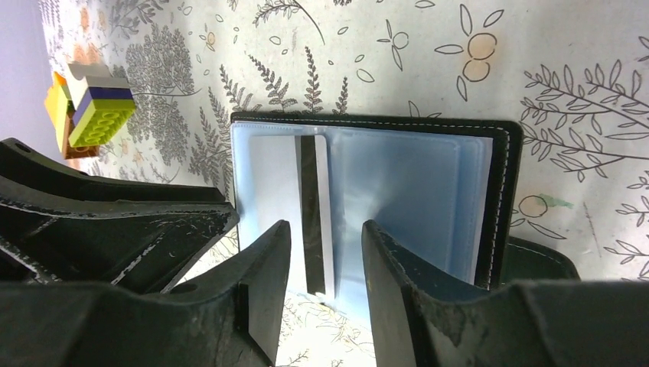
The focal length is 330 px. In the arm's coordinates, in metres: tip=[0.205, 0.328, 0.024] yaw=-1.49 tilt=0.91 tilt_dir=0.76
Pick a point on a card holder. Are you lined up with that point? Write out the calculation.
Card holder: at (415, 173)
Spot straight below the gripper: (344, 220)
Error right in the image ≈ 0.035 m
Error up in the image ≈ 0.026 m
Image right, in the arm's axes = (cos(yaw), sin(yaw)) = (cos(-1.49), sin(-1.49)) = (0.081, -0.997)
Image up, in the arm's axes = (-sin(yaw), cos(yaw)) = (0.997, 0.081)
Move = error right × image right + error up × image up = 0.035 × (0.081, -0.997) + 0.026 × (0.997, 0.081) = (0.029, -0.033) m
New position = tip + move = (0.205, 0.328) + (0.029, -0.033) = (0.234, 0.295) m
Distance to move = √(0.029² + (-0.033)²) = 0.044 m
Lined up (within 0.02 m)? 0.044 ≥ 0.02, so no
